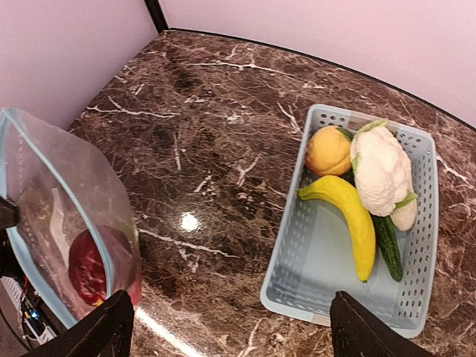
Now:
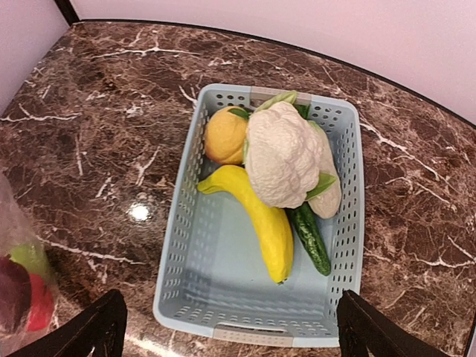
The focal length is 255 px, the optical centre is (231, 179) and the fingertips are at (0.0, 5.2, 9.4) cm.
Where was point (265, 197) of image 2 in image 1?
[369, 201]
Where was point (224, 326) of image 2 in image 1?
[318, 314]
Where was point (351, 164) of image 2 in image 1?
[427, 185]
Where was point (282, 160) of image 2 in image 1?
[387, 172]
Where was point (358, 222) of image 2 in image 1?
[432, 232]
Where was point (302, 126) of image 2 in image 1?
[399, 147]
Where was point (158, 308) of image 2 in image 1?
[265, 293]
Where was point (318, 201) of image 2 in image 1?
[399, 214]
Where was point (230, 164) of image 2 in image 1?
[331, 175]
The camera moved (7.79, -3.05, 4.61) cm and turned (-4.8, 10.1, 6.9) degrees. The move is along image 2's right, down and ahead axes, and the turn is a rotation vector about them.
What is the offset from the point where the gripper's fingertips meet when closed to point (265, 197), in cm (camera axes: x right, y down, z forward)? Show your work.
In image 1: (369, 201)
Lens distortion: too large to triangulate
Estimated depth: about 24.0 cm
Right of the camera = (x - centre x) * depth / focal length = (265 - 231) * 24.0 / 255 = 3.2 cm
Down from the camera = (y - centre y) * depth / focal length = (197 - 179) * 24.0 / 255 = 1.7 cm
From the fingertips = (right, down, depth) - fingertips = (3.2, 1.7, 24.0) - (0.0, 5.2, 9.4) = (3.2, -3.5, 14.6) cm
Between the fingers? no
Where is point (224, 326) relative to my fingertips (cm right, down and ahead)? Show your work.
In image 1: (318, 314)
Lens distortion: too large to triangulate
Estimated depth: about 23.4 cm
Right of the camera: about -0.7 cm
Down from the camera: about 15.3 cm
From the fingertips = (right, down, depth) - fingertips = (-0.7, 15.3, 23.4) - (0.0, 5.2, 9.4) = (-0.7, 10.1, 14.0) cm
Between the fingers? no
